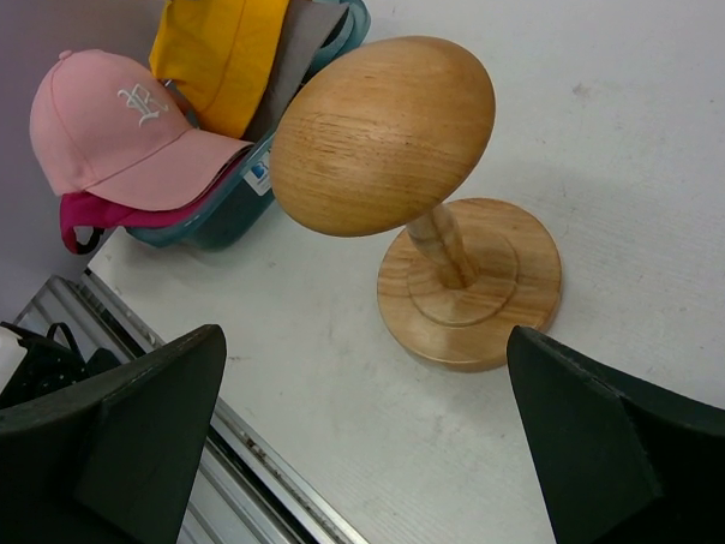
Where in the image do you see the magenta cap, and how far from the camera (in mm)? -> (79, 217), 493 mm
Which is at less depth: the spot at (33, 232) or the spot at (265, 401)? -> spot at (265, 401)
At what distance from the camera does the spot at (90, 28) appear in mm? Digits only. -> 584
Point to the light pink cap, then give the depth in mm. -> (106, 126), 486 mm
